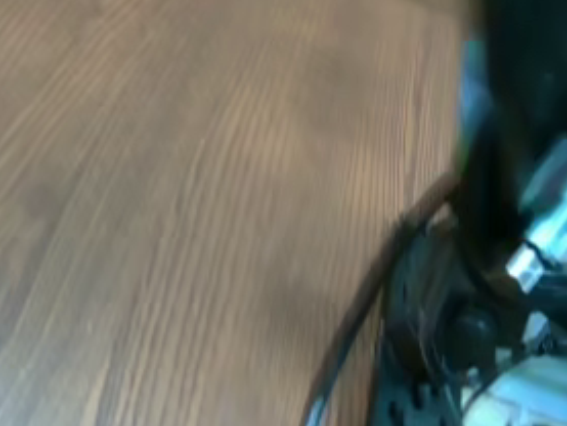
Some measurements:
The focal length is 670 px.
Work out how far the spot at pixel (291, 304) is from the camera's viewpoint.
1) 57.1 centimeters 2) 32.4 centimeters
1
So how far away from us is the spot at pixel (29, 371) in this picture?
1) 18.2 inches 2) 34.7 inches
1
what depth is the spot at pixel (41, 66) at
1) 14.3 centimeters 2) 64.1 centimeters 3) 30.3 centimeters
2
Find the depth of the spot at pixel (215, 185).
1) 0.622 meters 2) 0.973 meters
1
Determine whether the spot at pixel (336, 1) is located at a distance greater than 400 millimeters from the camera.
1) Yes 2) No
1
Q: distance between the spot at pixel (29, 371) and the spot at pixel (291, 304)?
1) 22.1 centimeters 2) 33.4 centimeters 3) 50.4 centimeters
1
